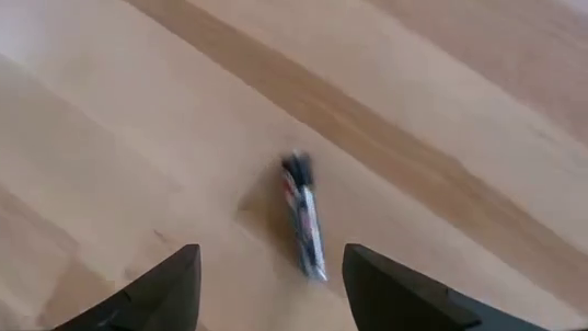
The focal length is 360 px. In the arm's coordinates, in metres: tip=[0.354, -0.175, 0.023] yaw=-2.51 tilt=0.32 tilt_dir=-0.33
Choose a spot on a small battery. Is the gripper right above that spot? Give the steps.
Small battery: at (303, 224)
Going straight down, the gripper lands at: (286, 237)
Gap right in the image: about 0.006 m
Gap up in the image: about 0.007 m
Image right, in the arm's axes = (cos(yaw), sin(yaw)) = (cos(-2.51), sin(-2.51)) = (-0.807, -0.590)
Image up, in the arm's axes = (-sin(yaw), cos(yaw)) = (0.590, -0.807)
Move = gap right * image right + gap up * image up = 0.006 * (-0.807, -0.590) + 0.007 * (0.590, -0.807) = (-0.001, -0.009) m
New position = tip + move = (0.354, -0.175) + (-0.001, -0.009) = (0.353, -0.184) m
Length of the move = sqrt((-0.001)^2 + (-0.009)^2) = 0.009 m
Lined up (within 0.02 m)? 0.009 < 0.02, so yes
